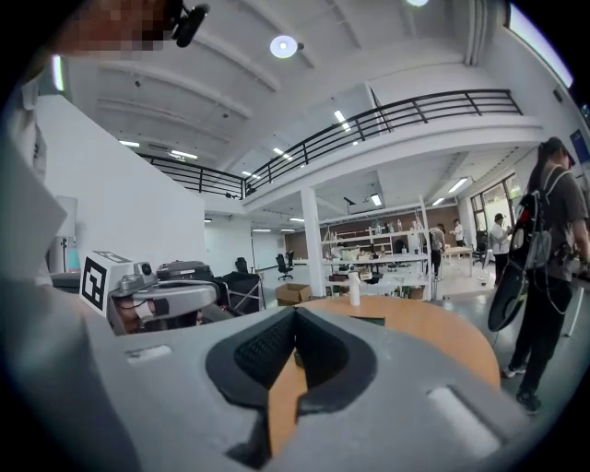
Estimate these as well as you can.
What's the distance to pixel x=339, y=176 from the camera position? Tell me briefly. -> Estimated at 7.9 ft.
What's the distance to pixel x=307, y=189 from the camera position? Tell me briefly. -> Estimated at 9.1 ft.
What's the distance to pixel x=346, y=293 from the camera position? Tell me briefly. -> Estimated at 9.1 ft.
What's the distance to pixel x=273, y=237 from the camera position? Tell me briefly. -> Estimated at 21.2 ft.
What's the distance to pixel x=324, y=123 from the camera position? Tell me briefly. -> Estimated at 14.4 ft.
What's the distance to pixel x=373, y=259 from the camera position? Tell me briefly. -> Estimated at 7.2 ft.
Estimate depth: pixel x=341, y=168. Tell me briefly. -> Close to 7.7 ft.
